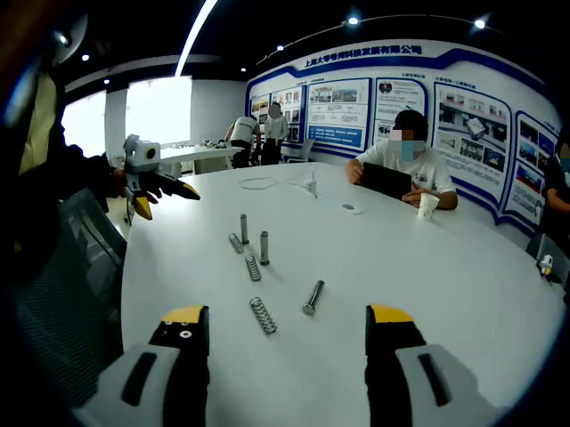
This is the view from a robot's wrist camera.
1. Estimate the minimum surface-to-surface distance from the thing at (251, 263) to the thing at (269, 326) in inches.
1.5
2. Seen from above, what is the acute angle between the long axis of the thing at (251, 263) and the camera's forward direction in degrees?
22
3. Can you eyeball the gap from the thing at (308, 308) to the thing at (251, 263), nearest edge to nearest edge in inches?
3.2
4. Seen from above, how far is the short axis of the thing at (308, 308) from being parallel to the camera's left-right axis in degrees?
28
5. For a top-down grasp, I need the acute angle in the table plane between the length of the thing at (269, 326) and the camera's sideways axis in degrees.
63
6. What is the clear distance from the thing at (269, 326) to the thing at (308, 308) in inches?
1.6
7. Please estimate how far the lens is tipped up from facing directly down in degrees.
65
